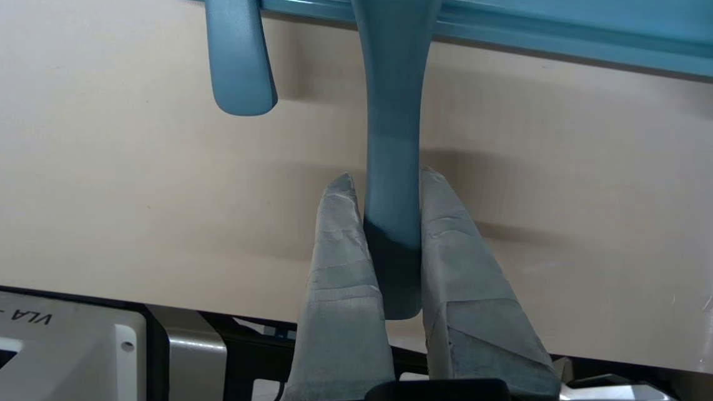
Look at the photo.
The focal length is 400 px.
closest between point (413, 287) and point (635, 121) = point (413, 287)
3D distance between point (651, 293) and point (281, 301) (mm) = 227
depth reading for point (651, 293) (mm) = 243
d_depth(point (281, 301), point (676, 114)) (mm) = 55
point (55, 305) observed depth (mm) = 344
